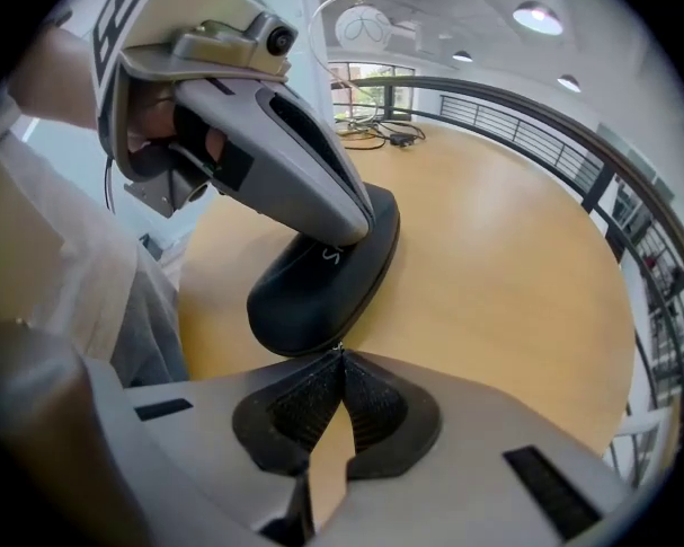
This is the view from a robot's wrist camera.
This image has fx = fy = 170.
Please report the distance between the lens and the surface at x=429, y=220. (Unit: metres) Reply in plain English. 0.188 m.
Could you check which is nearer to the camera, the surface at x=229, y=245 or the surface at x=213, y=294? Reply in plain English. The surface at x=213, y=294.
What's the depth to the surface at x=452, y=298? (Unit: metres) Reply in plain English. About 0.133 m from the camera.
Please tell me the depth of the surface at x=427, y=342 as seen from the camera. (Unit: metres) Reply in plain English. Maybe 0.117 m.
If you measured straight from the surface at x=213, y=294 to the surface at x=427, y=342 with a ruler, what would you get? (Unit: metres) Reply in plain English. Roughly 0.205 m in a straight line.
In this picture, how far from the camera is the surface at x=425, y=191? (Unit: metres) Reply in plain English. Somewhere near 0.223 m.
